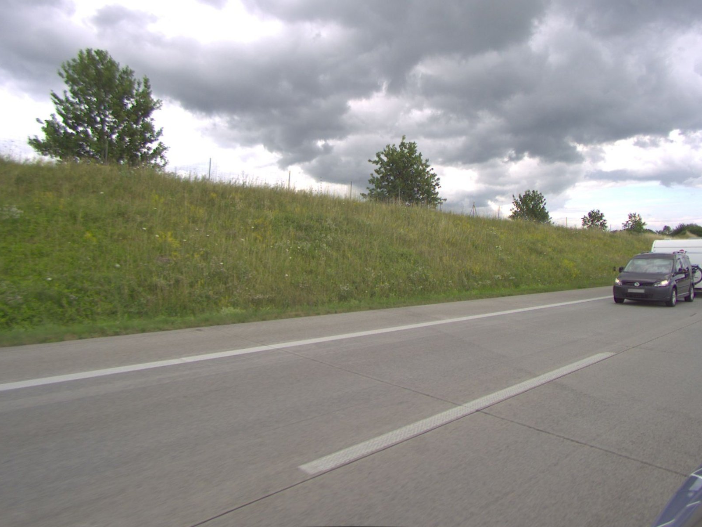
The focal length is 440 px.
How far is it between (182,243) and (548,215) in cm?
5147

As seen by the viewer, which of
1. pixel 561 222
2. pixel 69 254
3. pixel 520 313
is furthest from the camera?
pixel 561 222

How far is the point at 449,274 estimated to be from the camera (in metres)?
22.1

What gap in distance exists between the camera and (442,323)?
9978 mm

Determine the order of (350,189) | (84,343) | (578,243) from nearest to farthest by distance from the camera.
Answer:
(84,343), (350,189), (578,243)

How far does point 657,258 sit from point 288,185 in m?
18.1

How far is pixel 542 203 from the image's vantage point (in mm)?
55944

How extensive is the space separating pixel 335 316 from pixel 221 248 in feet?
22.1

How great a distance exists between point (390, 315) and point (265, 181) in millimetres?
15365

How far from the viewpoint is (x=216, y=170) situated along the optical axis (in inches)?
897

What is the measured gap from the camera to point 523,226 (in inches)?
1631

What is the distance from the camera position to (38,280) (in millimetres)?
11405

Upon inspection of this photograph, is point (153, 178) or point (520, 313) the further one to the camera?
point (153, 178)

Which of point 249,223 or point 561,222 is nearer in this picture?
point 249,223

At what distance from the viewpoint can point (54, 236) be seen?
13.6 meters

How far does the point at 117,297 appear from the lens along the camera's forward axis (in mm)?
11944

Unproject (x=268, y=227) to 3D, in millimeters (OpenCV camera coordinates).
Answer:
(-3738, -1583, 19724)

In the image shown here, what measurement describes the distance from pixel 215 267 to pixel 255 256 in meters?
2.11

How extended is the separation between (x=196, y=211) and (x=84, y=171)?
470cm

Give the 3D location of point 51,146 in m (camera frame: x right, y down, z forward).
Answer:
(-15.34, -5.76, 22.42)

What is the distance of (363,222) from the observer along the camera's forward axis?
24480 millimetres

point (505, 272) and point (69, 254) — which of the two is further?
point (505, 272)

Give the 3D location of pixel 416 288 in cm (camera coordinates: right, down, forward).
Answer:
(292, 108, 1948)
